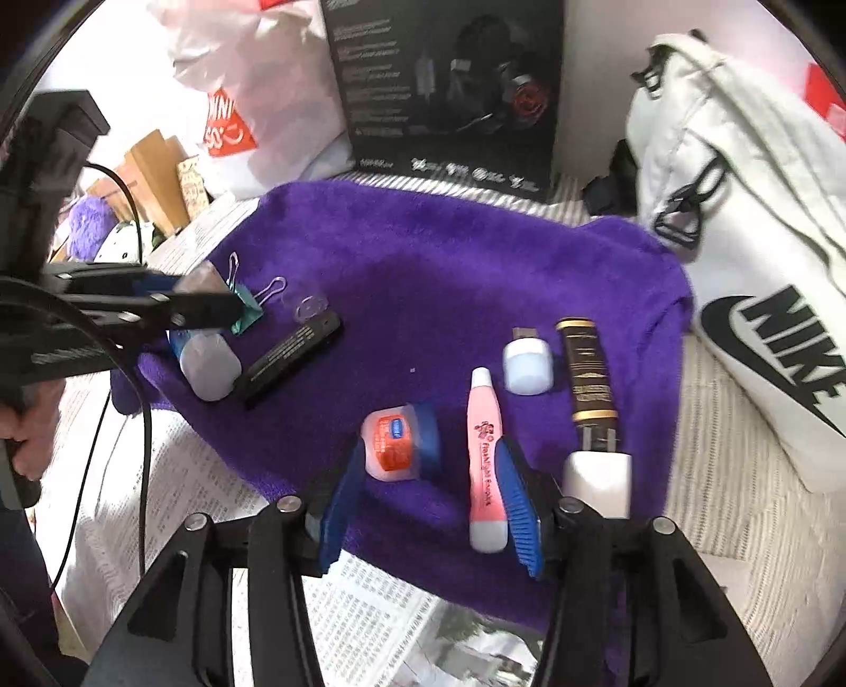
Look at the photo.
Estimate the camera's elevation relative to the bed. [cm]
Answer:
The camera is at 15.4 centimetres.
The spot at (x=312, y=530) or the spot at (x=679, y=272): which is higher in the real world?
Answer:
The spot at (x=312, y=530) is higher.
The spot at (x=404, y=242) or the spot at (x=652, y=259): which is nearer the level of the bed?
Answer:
The spot at (x=404, y=242) is lower.
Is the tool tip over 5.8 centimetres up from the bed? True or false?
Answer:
false
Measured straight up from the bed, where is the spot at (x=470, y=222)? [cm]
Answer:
It's 2.0 centimetres up.
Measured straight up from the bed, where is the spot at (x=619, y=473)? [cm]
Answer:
Its height is 2.6 centimetres.
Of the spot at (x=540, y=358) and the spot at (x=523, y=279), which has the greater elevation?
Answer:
It's the spot at (x=540, y=358).
